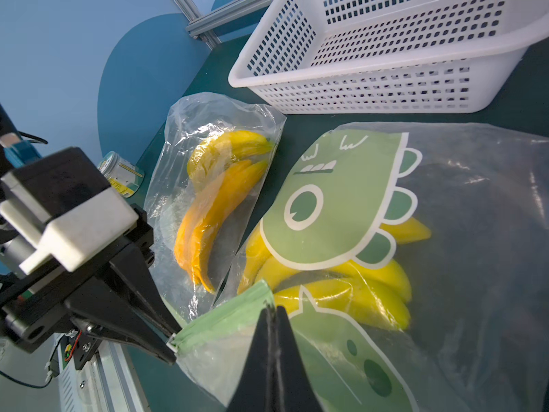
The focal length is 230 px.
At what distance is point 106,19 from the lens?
1.898 feet

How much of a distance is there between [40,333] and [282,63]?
0.440 m

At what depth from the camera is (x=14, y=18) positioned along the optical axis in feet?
1.555

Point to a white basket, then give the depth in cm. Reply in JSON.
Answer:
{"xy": [331, 89], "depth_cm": 29.0}

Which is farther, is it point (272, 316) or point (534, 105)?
point (534, 105)

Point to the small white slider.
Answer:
(172, 342)

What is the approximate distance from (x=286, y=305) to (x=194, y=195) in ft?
0.752

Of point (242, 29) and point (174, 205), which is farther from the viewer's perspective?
point (242, 29)

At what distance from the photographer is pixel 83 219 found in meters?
0.100

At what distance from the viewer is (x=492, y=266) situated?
0.625ft

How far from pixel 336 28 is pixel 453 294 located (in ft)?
1.485

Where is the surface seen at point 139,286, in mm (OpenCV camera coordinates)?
(-94, 52, 158)

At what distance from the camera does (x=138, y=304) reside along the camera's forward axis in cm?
16.5

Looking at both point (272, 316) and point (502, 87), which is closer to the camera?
point (272, 316)

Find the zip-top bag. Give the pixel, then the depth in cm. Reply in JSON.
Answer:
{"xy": [473, 214], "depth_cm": 20.8}

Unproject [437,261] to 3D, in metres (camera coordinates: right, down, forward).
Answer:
(0.141, 0.044, 0.208)

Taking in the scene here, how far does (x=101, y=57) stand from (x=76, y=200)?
0.722 metres

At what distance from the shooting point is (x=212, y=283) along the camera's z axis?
32.2 cm

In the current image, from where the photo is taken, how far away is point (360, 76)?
24.9cm

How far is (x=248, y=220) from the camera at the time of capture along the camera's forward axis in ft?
1.134
